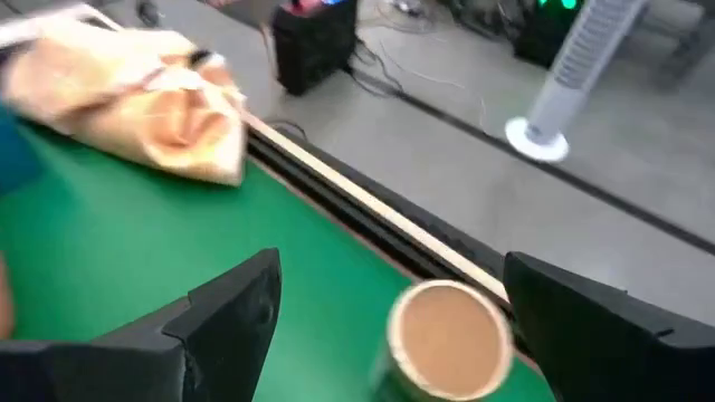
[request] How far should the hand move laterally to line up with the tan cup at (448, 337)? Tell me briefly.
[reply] 3.2 centimeters to the right to line up with the tan cup at (448, 337).
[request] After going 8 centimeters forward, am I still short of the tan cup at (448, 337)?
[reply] No
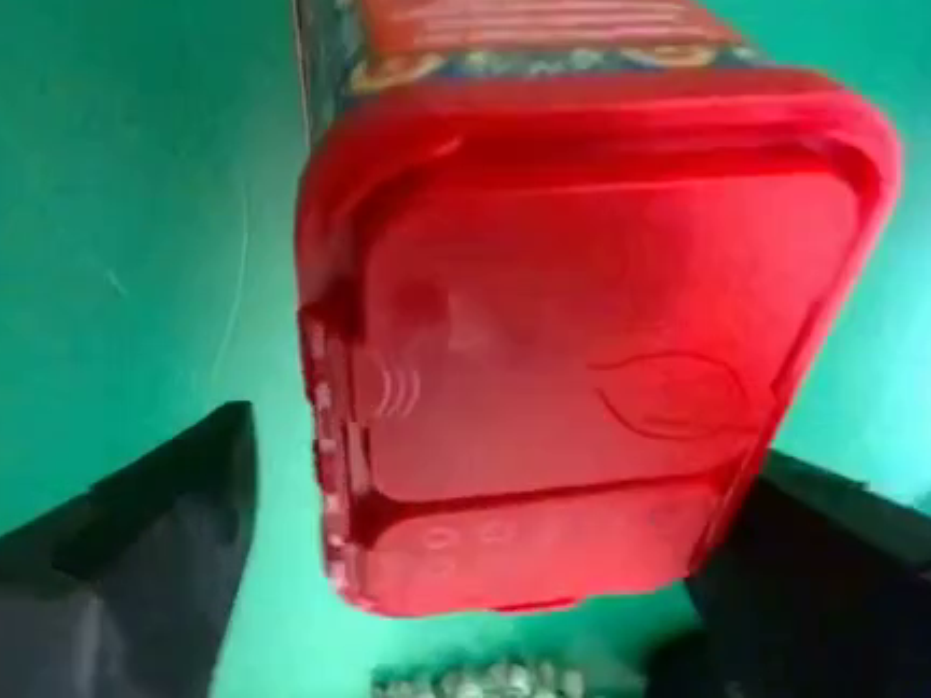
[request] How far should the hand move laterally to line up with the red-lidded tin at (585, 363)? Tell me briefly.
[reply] 0.7 centimeters to the right to line up with the red-lidded tin at (585, 363).
